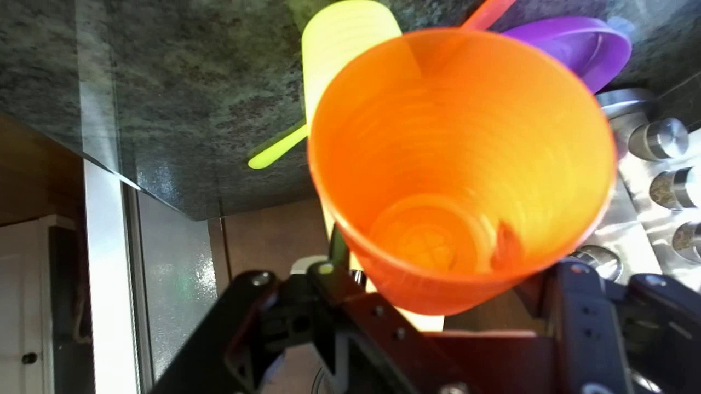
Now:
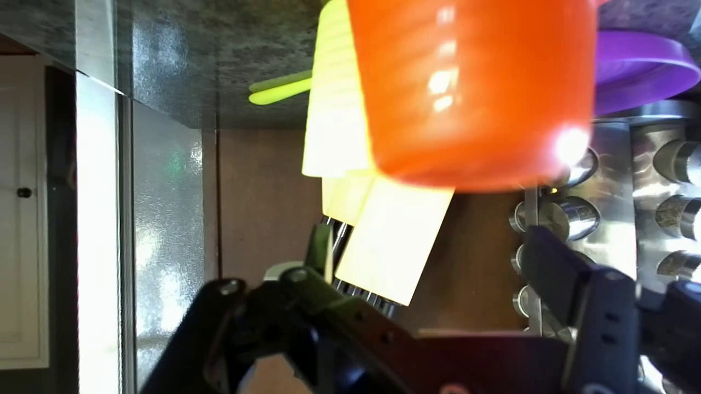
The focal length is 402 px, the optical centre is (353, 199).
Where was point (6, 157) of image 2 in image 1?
[11, 324]
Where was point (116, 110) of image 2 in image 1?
[124, 222]
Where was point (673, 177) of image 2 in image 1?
[653, 157]
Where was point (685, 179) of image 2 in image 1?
[664, 156]
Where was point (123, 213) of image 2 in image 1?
[138, 320]
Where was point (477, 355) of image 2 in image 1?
on the gripper
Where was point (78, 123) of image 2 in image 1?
[89, 241]
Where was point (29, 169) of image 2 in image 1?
[34, 332]
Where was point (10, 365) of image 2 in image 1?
out of view
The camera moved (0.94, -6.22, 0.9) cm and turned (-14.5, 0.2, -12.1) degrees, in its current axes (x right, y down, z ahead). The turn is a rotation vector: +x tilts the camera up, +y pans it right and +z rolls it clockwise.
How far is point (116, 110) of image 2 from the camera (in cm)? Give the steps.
Same point in image 1: (124, 222)
Lens distortion: small
Corrected for the turn = (124, 222) rotated by (14.5, -0.2, 12.1) degrees = (126, 69)
Disparity in y = 69 − 110 = -41 px
Pixels from centre = 69 − 199 = -130 px
Depth = (focal length × move down − pixels from centre × move ahead) ÷ disparity = (402 × (-6.22) − (-130) × 0.9) ÷ (-41) = (-2500.44 − (-117)) ÷ (-41) = -2383.44 ÷ (-41) = 58.1 cm
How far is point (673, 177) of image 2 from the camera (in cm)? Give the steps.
Same point in image 1: (653, 157)
Lens distortion: small
Corrected for the turn = (653, 157) rotated by (14.5, -0.2, 12.1) degrees = (676, 118)
Disparity in y = 118 − 177 = -59 px
Pixels from centre = 118 − 199 = -81 px
Depth = (focal length × move down − pixels from centre × move ahead) ÷ disparity = (402 × (-6.22) − (-81) × 0.9) ÷ (-59) = (-2500.44 − (-72.9)) ÷ (-59) = -2427.54 ÷ (-59) = 41.1 cm
